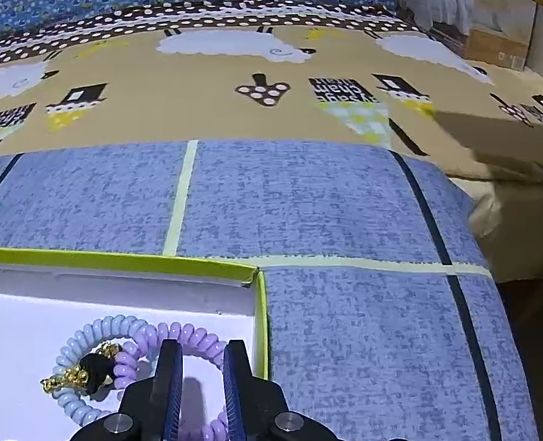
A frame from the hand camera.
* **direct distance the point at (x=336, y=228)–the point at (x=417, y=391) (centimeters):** 10.1
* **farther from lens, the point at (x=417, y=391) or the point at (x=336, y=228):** point at (x=336, y=228)
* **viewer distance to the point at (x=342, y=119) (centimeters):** 46.5
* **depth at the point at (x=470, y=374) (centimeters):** 14.4
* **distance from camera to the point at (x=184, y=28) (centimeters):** 86.4
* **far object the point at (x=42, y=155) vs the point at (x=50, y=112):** point at (x=50, y=112)
